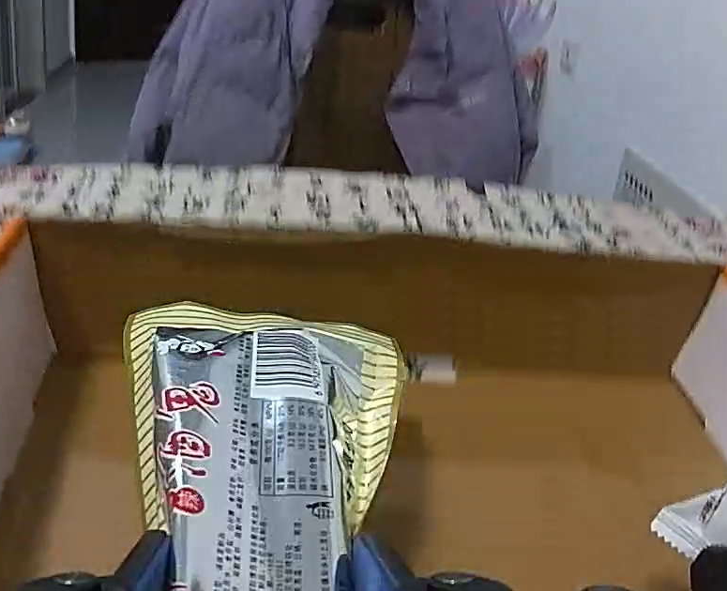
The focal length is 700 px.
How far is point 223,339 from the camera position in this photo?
0.20 metres

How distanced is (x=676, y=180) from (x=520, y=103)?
0.42 meters

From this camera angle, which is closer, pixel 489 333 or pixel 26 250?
pixel 26 250

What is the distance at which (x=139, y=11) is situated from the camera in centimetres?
406.8

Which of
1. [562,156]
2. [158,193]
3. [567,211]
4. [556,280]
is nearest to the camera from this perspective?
[556,280]

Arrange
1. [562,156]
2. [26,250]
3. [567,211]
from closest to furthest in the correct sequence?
[26,250], [567,211], [562,156]

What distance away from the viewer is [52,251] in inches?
10.38

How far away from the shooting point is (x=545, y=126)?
1.87m

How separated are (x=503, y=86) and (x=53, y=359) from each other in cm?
92.7

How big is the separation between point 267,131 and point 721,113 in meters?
0.81

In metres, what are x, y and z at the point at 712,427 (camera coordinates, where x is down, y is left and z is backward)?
(0.058, -0.170, -0.306)

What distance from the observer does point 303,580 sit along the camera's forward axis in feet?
0.46

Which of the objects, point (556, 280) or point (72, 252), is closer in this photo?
point (72, 252)

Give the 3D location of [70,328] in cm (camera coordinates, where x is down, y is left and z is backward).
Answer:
(1.3, 12.5, -28.2)

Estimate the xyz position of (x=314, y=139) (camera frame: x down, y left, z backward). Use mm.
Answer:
(-244, 72, -1075)

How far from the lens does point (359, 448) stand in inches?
7.29

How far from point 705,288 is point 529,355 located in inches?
3.84

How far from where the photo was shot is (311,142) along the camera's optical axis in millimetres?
1077

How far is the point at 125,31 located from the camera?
4.11 metres

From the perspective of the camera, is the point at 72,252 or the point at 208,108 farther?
the point at 208,108

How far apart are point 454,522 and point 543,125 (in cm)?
180.5

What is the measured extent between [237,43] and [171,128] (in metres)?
0.16

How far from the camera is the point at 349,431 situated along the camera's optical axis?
0.19m
